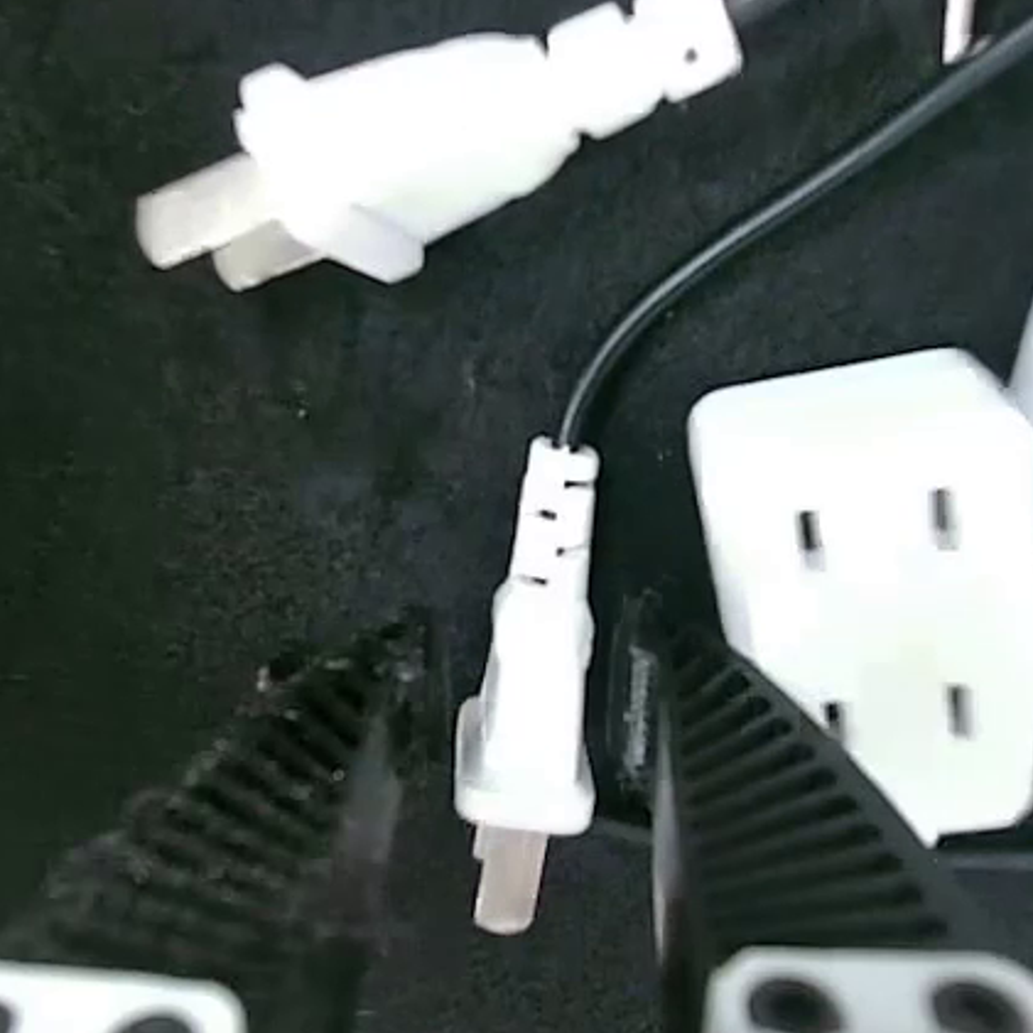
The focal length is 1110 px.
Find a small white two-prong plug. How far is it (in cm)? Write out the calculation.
Position in the image: (526, 781)
Edges: (521, 931), (528, 458)
Apparent size = √((528 - 521)² + (931 - 458)²) = 473 px
Actual size ≈ 5.2 cm
Distance from the camera = focal length · actual size / apparent size = 1110 · 5.2 / 473 = 12.2 cm
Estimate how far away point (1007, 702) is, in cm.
11.0
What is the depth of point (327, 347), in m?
0.12
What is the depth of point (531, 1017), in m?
0.16
